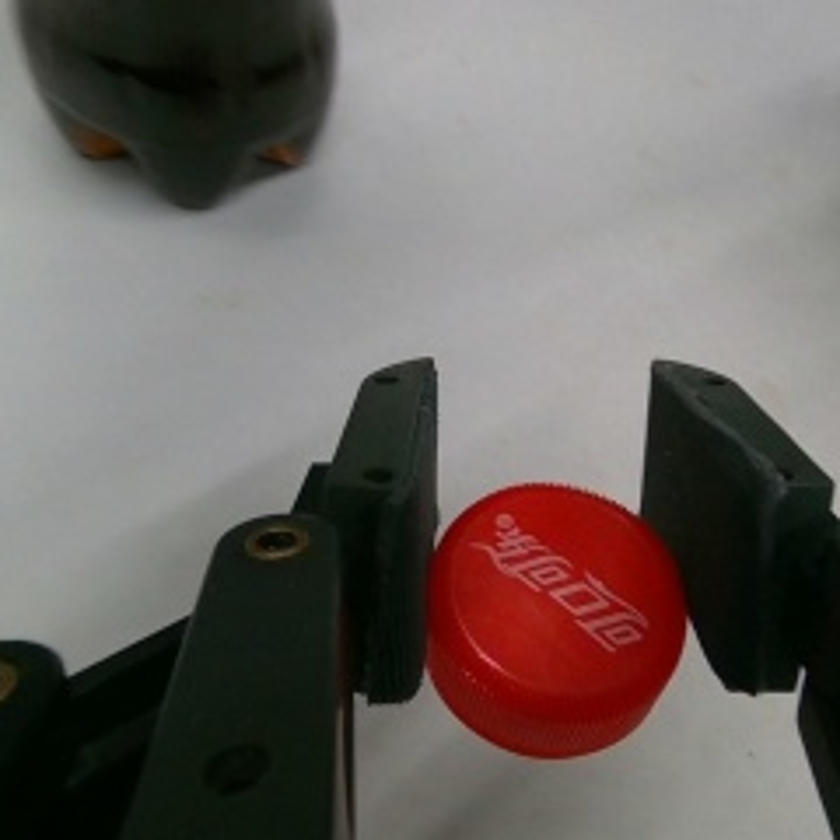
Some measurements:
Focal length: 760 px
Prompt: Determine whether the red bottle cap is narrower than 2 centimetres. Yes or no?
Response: no

